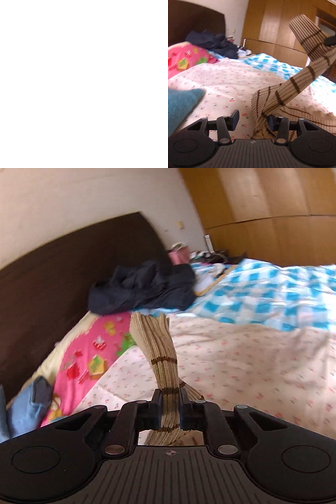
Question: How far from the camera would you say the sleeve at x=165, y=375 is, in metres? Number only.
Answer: 0.137

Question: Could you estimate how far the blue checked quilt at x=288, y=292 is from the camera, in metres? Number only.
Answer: 0.645

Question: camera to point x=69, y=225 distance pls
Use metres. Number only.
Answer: 0.905

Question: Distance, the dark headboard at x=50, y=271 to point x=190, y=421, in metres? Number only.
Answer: 0.997

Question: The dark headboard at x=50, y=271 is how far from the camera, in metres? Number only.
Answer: 0.796

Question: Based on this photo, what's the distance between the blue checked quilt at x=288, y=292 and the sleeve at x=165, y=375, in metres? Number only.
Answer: 0.725

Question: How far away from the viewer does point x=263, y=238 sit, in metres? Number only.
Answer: 1.704

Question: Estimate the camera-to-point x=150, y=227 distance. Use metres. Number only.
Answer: 1.295

